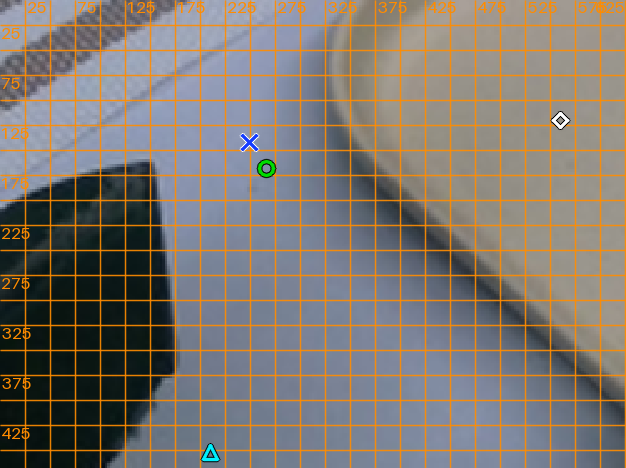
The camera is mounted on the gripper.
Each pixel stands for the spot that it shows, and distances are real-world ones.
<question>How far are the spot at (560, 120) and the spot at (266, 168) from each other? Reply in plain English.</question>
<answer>From the spot at (560, 120) to the spot at (266, 168) it is 2.2 inches.</answer>
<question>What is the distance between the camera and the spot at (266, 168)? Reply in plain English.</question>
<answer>The range from the camera to the spot at (266, 168) is 7.0 inches.</answer>
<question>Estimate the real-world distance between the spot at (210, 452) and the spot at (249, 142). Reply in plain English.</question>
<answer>The estimated distance from the spot at (249, 142) to the spot at (210, 452) is 2.3 inches.</answer>
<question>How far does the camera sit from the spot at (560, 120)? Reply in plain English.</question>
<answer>The spot at (560, 120) appears at a camera distance of 6.9 inches.</answer>
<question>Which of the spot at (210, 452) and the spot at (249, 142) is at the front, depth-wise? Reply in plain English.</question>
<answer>Comparing the spot at (210, 452) with the spot at (249, 142), the nearer to the camera is the spot at (210, 452).</answer>
